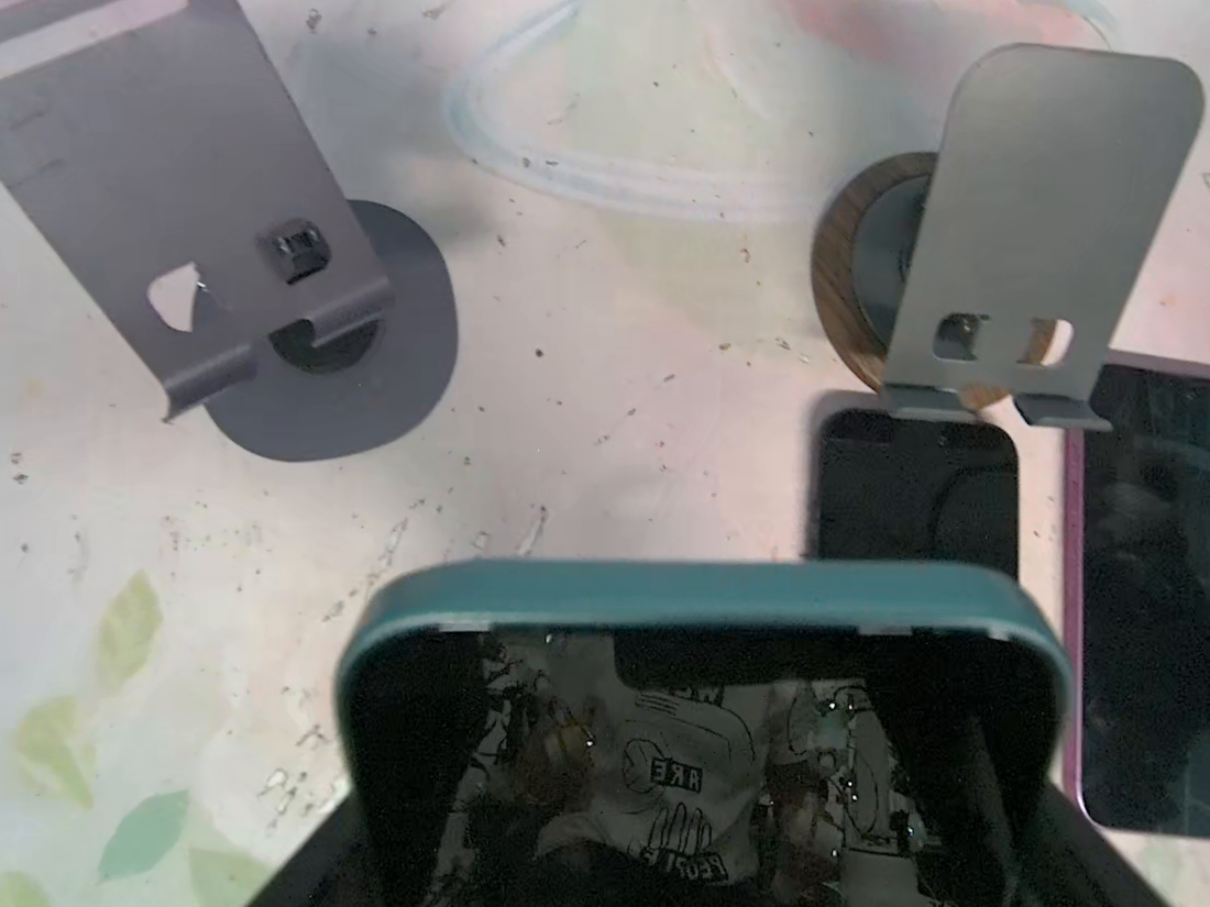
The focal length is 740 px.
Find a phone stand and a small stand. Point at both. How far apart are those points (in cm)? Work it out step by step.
Phone stand: at (980, 251), depth ≈ 20.9 cm
Small stand: at (116, 95), depth ≈ 15.9 cm
Difference in the image plane ≈ 20.7 cm
Depth difference = 20.9 - 15.9 = 5.0 cm
Straight-line distance = √(difference in the image plane² + depth difference²) = √(20.7² + 5.0²) = 21.3 cm
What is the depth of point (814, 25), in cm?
29.7
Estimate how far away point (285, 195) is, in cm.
17.8
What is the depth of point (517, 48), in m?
0.279
